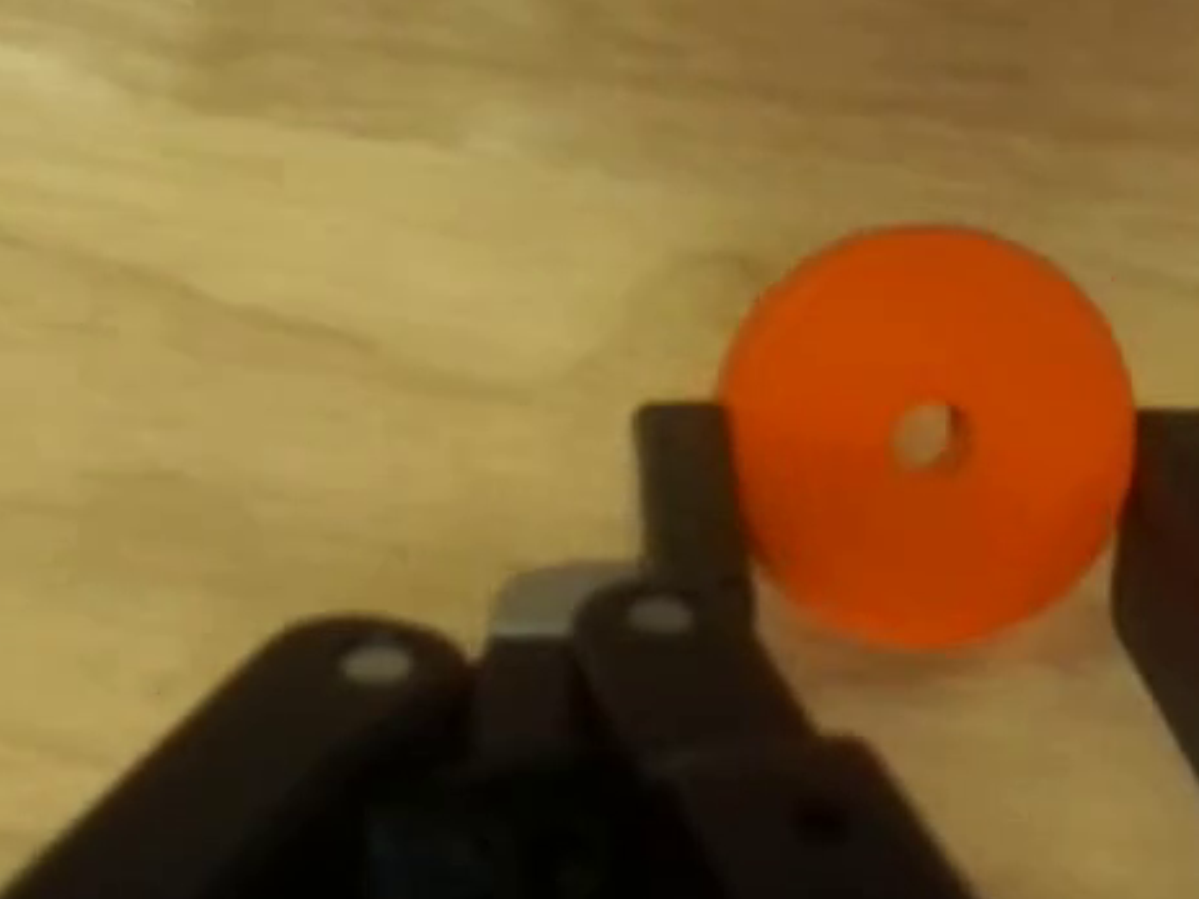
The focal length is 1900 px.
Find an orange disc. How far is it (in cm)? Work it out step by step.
Position in the image: (923, 362)
Opposite edges: (891, 231), (976, 635)
Apparent size = √((976 - 891)² + (635 - 231)²) = 413 px
Physical size ≈ 3.5 cm
Depth = focal length × physical size / apparent size = 1900 × 3.5 / 413 = 16.1 cm
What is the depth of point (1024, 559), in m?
0.159
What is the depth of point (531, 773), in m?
0.117
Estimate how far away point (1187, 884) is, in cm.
20.6
